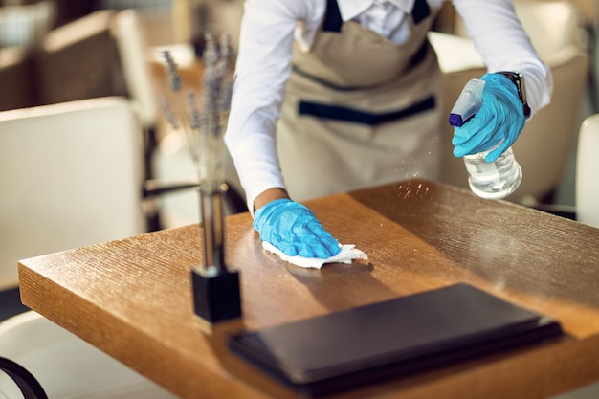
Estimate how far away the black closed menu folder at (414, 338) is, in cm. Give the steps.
Edges: (228, 344), (561, 329)
True size ~ 38.2 cm
Apparent size = sqrt((561 - 228)**2 + (344 - 329)**2) = 333 px
Focal length ~ 1510 px
Depth = focal length * true size / apparent size = 1510 * 38.2 / 333 = 173.2 cm
